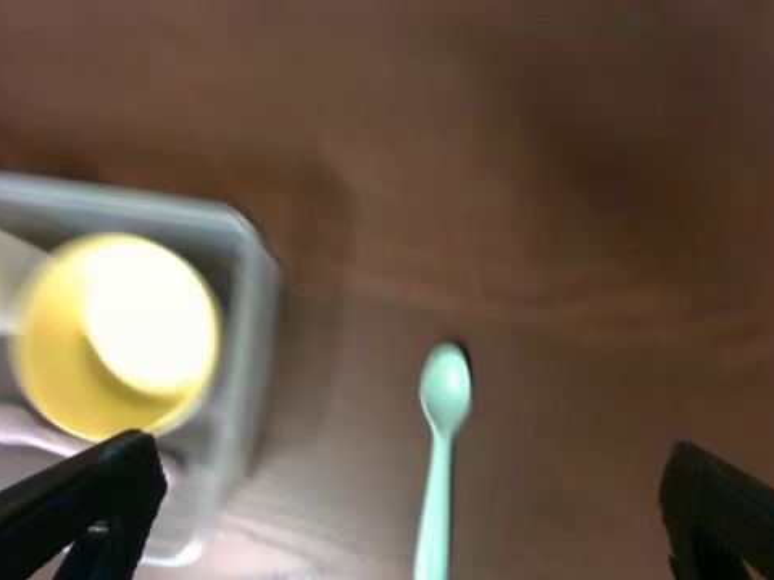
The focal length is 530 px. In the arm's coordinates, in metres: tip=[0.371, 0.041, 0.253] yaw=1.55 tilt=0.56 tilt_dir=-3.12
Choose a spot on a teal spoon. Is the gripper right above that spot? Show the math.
Teal spoon: at (445, 392)
Going straight down, the gripper lands at: (415, 390)
Offset right in the picture ≈ 0.020 m
Offset up in the picture ≈ 0.000 m
Picture right, in the arm's axes = (cos(yaw), sin(yaw)) = (cos(1.55), sin(1.55)) = (0.021, 1.000)
Picture up, in the arm's axes = (-sin(yaw), cos(yaw)) = (-1.000, 0.021)
Move = offset right * picture right + offset up * picture up = 0.020 * (0.021, 1.000) + 0.000 * (-1.000, 0.021) = (0.000, 0.020) m
Goal = tip + move = (0.371, 0.041) + (0.000, 0.020) = (0.371, 0.061) m
Length of the move = sqrt(0.000^2 + 0.020^2) = 0.02000 m
Lined up (within 0.02 m)? 0.02000 >= 0.02, so no
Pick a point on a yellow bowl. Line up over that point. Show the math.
Yellow bowl: at (97, 395)
Going straight down, the gripper lands at: (415, 390)
Offset right in the picture ≈ -0.199 m
Offset up in the picture ≈ -0.003 m
Picture right, in the arm's axes = (cos(yaw), sin(yaw)) = (cos(1.55), sin(1.55)) = (0.021, 1.000)
Picture up, in the arm's axes = (-sin(yaw), cos(yaw)) = (-1.000, 0.021)
Move = offset right * picture right + offset up * picture up = -0.199 * (0.021, 1.000) + (-0.003) * (-1.000, 0.021) = (-0.001, -0.199) m
Goal = tip + move = (0.371, 0.041) + (-0.001, -0.199) = (0.370, -0.158) m
Length of the move = sqrt((-0.001)^2 + (-0.199)^2) = 0.199 m
Lined up before the move (within 0.02 m)? 0.199 >= 0.02, so no
